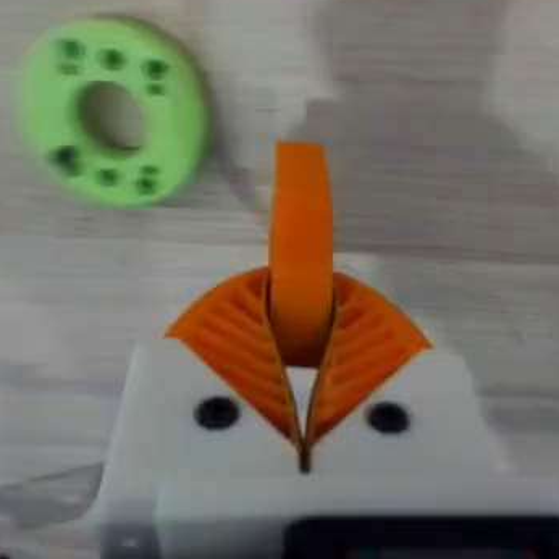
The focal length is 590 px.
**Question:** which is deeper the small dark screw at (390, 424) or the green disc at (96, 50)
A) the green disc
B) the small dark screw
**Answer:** A)

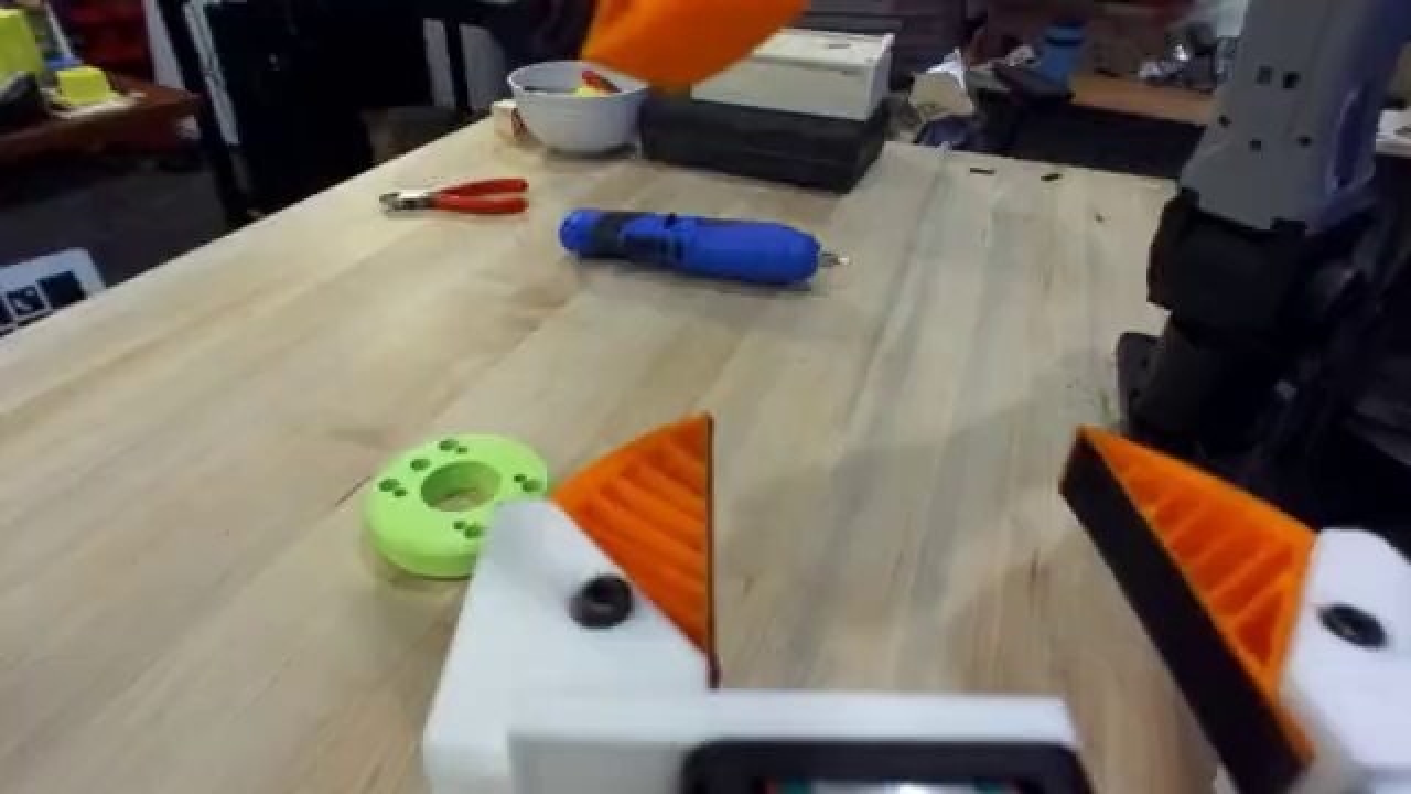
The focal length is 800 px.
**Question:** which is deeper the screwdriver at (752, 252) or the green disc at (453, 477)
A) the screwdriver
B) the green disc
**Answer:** A)

